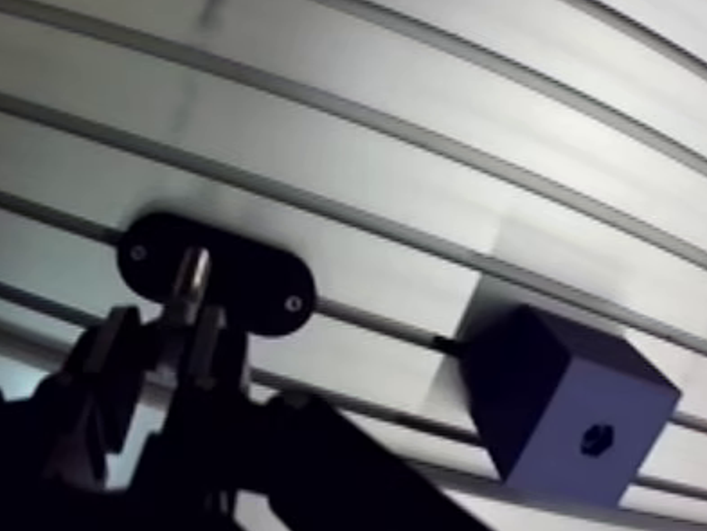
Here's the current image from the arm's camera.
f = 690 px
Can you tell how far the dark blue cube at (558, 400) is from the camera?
31.3 cm
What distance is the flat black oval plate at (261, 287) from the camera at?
34.3 cm
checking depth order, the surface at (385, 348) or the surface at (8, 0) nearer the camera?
The surface at (8, 0)
